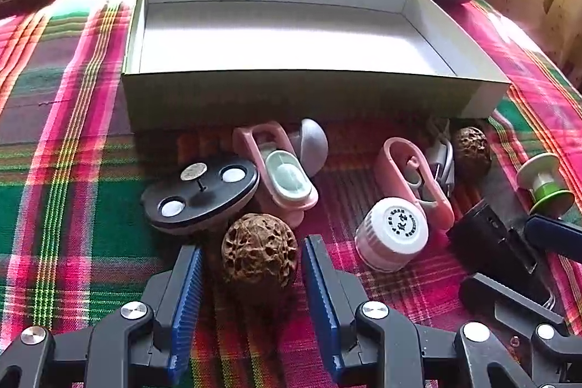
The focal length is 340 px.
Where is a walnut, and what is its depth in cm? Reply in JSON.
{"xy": [259, 253], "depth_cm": 10.5}
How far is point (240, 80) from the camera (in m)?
0.148
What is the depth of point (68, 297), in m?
0.108
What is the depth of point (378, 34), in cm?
25.5
